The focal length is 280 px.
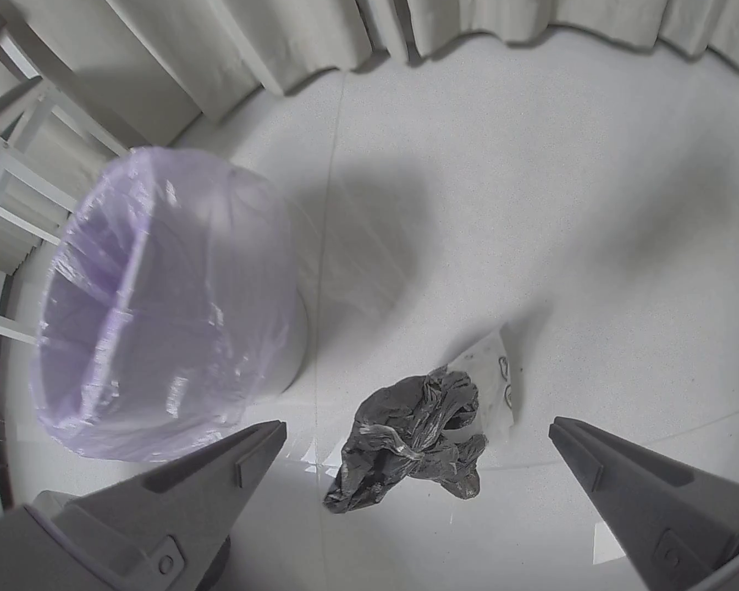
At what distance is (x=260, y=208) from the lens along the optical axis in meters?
0.22

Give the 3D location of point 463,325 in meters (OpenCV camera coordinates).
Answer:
(0.103, 0.034, 0.303)

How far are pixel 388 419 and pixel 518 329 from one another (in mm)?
197

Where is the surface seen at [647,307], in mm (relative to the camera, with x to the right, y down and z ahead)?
(311, 17, 228)

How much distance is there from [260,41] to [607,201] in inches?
26.04

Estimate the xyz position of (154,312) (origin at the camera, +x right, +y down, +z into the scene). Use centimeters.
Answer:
(-11.8, 1.0, 13.9)

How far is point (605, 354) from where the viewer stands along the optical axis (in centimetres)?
23.7

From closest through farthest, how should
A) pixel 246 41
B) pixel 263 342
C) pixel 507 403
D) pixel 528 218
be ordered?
1. pixel 263 342
2. pixel 507 403
3. pixel 528 218
4. pixel 246 41

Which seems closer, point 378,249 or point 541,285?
point 541,285

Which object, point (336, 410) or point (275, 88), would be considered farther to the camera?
point (275, 88)

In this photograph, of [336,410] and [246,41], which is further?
[246,41]

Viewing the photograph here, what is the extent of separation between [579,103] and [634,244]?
10.52 inches

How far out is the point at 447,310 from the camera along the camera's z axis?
0.31 meters

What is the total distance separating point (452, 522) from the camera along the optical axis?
9.67 inches

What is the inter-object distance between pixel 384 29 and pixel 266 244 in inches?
18.91

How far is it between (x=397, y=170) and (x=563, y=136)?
257 mm

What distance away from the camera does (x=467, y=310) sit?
0.30 metres

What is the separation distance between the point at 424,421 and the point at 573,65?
64.0 centimetres

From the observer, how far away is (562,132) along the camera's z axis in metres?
0.32

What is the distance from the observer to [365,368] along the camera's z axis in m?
0.33

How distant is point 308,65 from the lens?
1.658ft

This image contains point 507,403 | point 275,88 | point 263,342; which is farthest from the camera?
point 275,88

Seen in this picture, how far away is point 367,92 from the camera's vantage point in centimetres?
47.8
